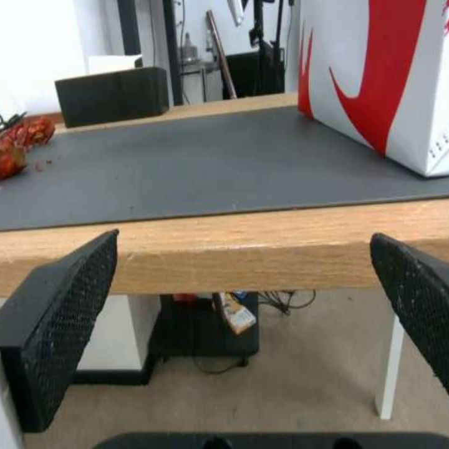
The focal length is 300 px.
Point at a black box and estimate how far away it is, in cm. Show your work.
Location: (128, 94)
Edges: (60, 104), (167, 88)
Apparent size = √((167 − 60)² + (104 − 88)²) = 108 px
Actual size ≈ 23.7 cm
Depth = focal length × actual size / apparent size = 300 × 23.7 / 108 = 65.8 cm
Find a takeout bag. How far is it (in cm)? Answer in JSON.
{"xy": [411, 77], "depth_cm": 19.1}
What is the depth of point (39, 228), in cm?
21.0
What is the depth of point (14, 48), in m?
0.768
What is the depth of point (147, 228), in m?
0.186
